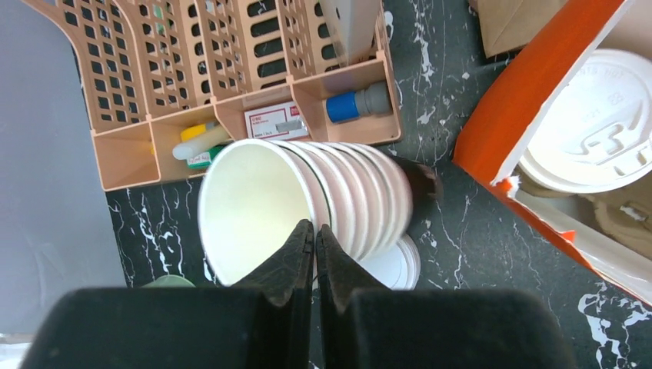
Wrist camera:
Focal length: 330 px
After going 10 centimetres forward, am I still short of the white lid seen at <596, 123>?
No.
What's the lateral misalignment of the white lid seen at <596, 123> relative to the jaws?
With respect to the gripper tips, the lateral displacement of the white lid seen at <596, 123> is 17.1 centimetres right.
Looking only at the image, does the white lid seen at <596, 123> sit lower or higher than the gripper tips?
The white lid seen at <596, 123> is higher in the image.
